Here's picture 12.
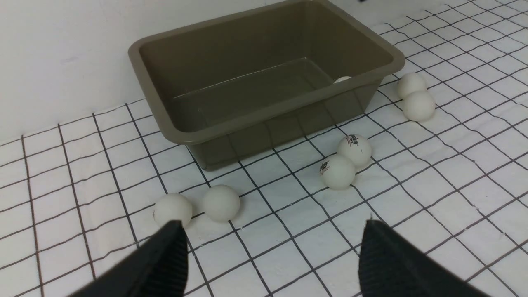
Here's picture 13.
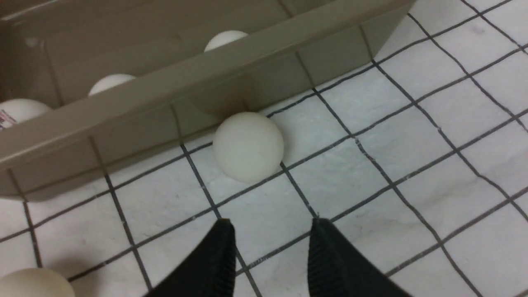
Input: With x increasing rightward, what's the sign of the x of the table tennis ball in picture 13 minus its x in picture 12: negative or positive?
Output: negative
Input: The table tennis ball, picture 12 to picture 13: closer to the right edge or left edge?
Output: left edge
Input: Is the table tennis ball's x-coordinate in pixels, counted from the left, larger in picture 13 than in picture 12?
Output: no
